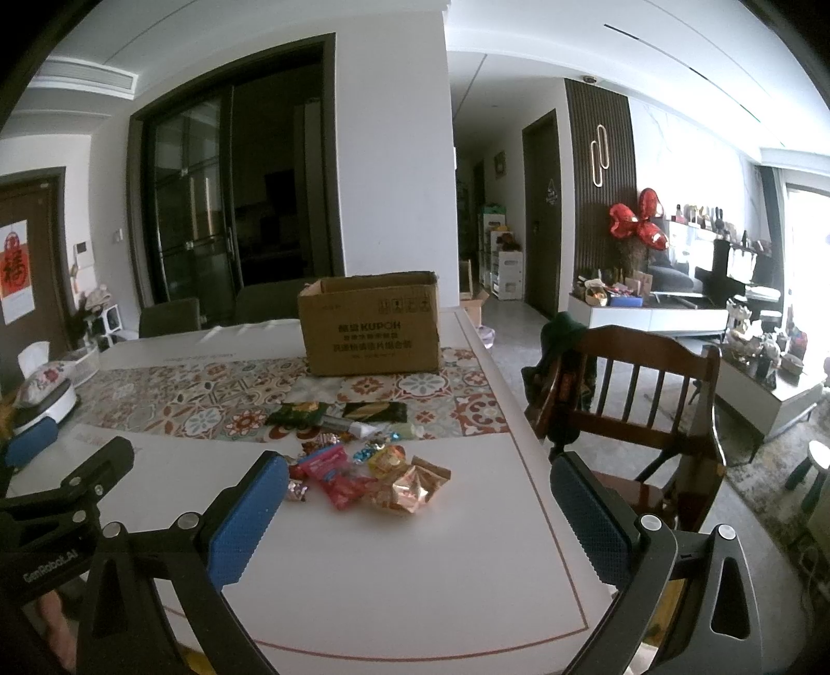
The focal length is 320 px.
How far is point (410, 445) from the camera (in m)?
0.378
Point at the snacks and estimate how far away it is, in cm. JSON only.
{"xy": [362, 467], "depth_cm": 33.8}
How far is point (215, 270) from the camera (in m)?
1.646
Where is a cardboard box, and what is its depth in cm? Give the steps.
Position in the image: (371, 324)
Edges: (301, 328), (438, 321)
Size in the image = √((438 - 301)² + (328 - 321)²) = 137 px
Actual size ≈ 22.7 cm
Distance = focal length · actual size / size in the image = 320 · 22.7 / 137 = 53.0 cm
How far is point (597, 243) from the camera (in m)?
2.250
